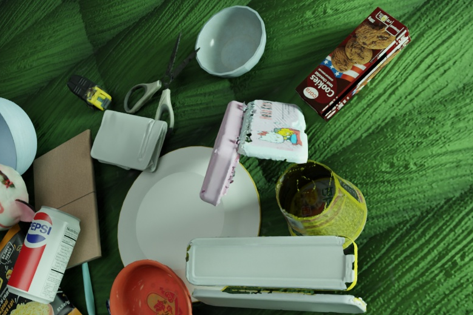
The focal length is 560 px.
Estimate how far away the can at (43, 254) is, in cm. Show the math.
Endpoints: (60, 210), (27, 299)
Actual size ≈ 13.8 cm
Size in pixels = √((60 - 27)² + (299 - 210)²) = 95 px
Depth = focal length · actual size / size in pixels = 560 · 13.8 / 95 = 81.3 cm
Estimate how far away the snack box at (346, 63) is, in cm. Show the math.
Endpoints: (309, 106), (398, 21)
Actual size ≈ 15.7 cm
Size in pixels = √((398 - 309)² + (106 - 21)²) = 123 px
Depth = focal length · actual size / size in pixels = 560 · 15.7 / 123 = 71.5 cm
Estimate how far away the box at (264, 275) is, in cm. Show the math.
Endpoints: (185, 275), (356, 275)
Actual size ≈ 20.6 cm
Size in pixels = 356 - 185 = 171 px
Depth = focal length · actual size / size in pixels = 560 · 20.6 / 171 = 67.5 cm
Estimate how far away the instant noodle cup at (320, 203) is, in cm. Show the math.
Endpoints: (277, 202), (366, 202)
Actual size ≈ 10.4 cm
Size in pixels = 366 - 277 = 89 px
Depth = focal length · actual size / size in pixels = 560 · 10.4 / 89 = 65.4 cm
